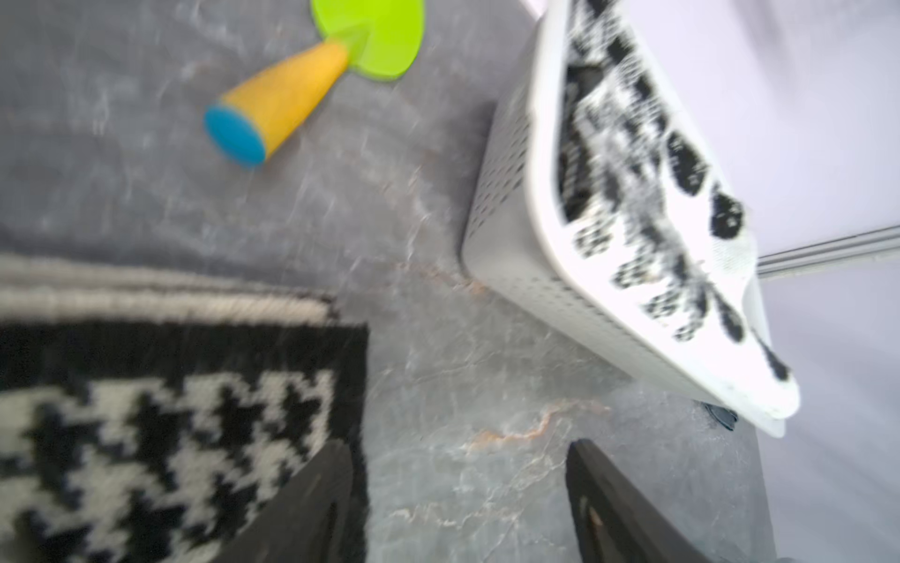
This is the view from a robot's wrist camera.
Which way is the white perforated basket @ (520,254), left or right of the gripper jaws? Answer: Easy: right.
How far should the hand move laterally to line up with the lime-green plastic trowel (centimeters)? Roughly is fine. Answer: Roughly 6 cm left for the lime-green plastic trowel.
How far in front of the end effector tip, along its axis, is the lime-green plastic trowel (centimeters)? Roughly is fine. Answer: Roughly 21 cm ahead of the tips.
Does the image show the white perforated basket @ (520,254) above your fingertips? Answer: Yes.
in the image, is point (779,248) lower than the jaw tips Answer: No.
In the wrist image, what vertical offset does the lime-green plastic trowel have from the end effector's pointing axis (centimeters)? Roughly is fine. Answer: The lime-green plastic trowel is 13 cm up.
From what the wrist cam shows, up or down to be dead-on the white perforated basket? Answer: Should be up.
